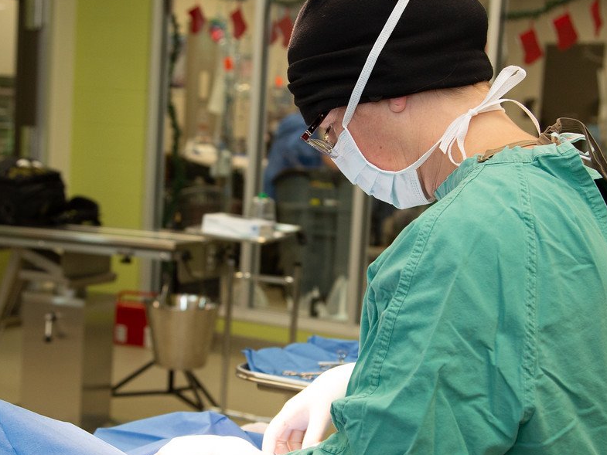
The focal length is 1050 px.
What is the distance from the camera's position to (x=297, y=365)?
7.85 feet

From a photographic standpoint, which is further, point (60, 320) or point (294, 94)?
point (60, 320)

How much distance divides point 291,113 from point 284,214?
563mm

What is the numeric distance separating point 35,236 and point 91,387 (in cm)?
63

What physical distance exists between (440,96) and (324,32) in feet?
0.49

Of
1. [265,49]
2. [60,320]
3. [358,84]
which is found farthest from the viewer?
[265,49]

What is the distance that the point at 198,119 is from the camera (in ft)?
20.1

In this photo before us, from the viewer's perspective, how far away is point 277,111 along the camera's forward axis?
235 inches

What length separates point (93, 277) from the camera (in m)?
4.36

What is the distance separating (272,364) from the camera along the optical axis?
93.7 inches

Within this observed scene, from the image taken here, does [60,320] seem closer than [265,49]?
Yes

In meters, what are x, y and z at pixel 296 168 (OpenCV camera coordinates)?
(-0.04, -0.33, 5.88)

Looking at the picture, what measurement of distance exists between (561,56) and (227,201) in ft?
6.66

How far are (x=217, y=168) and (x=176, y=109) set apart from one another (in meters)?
0.44

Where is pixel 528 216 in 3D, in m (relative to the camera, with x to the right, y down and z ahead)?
(0.22, -0.01, 1.02)

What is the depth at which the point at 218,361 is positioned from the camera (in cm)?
572

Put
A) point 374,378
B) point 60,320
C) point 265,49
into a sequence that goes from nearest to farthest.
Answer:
point 374,378 < point 60,320 < point 265,49

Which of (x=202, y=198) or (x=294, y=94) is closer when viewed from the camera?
(x=294, y=94)

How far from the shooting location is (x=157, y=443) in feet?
5.63

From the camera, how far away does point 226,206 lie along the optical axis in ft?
20.0

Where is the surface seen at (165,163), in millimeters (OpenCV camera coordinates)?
(-817, -380, 6244)

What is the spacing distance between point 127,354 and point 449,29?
15.8 ft

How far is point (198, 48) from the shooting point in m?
6.10
